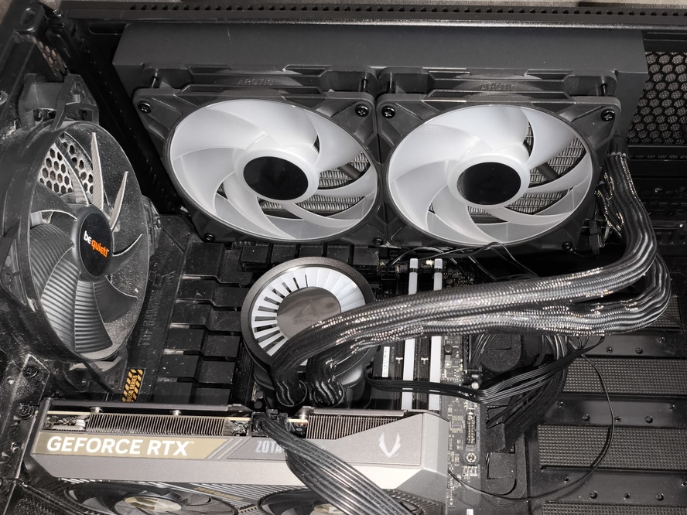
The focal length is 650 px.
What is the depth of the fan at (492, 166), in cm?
42.9
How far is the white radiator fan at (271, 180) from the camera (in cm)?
43.1
